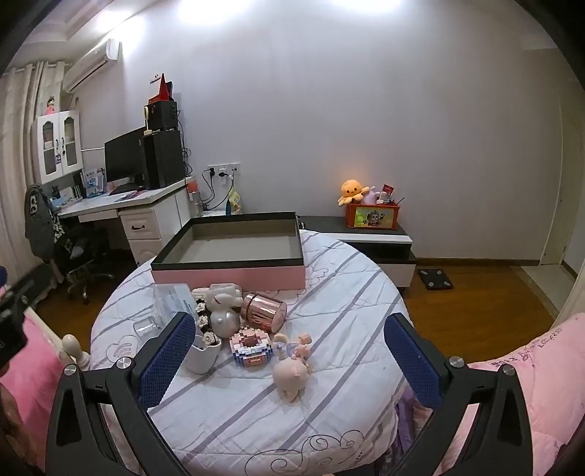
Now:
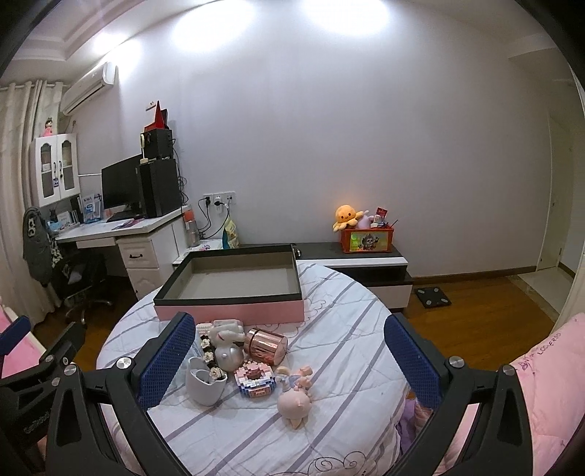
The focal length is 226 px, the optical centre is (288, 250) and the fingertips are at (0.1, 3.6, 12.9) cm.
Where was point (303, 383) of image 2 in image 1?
[301, 351]
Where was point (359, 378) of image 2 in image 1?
[361, 350]
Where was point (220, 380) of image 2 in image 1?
[214, 346]
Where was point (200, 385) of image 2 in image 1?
[192, 351]
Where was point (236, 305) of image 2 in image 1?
[235, 269]
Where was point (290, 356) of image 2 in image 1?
[289, 324]
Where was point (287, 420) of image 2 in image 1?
[282, 391]
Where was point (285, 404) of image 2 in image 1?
[281, 373]
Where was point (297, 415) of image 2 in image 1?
[294, 387]
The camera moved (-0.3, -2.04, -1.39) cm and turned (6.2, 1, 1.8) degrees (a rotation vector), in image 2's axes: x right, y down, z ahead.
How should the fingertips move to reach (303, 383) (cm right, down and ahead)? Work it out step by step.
Match in image 1: (301, 351)
Lens distortion: too large to triangulate
Estimated depth: about 23.4 cm
Right of the camera: about 1.8 cm
Down from the camera: about 15.6 cm
Offset = (right, down, depth) - fingertips = (1.8, 15.6, 23.4) - (0.1, 3.6, 12.9) = (1.7, 12.0, 10.5) cm
Between the fingers? no
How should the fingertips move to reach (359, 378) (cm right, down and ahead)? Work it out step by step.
Match in image 1: (361, 350)
Lens distortion: too large to triangulate
Estimated depth: about 26.0 cm
Right of the camera: about 9.6 cm
Down from the camera: about 17.2 cm
Offset = (right, down, depth) - fingertips = (9.6, 17.2, 26.0) - (0.1, 3.6, 12.9) = (9.5, 13.6, 13.1) cm
Between the fingers? no
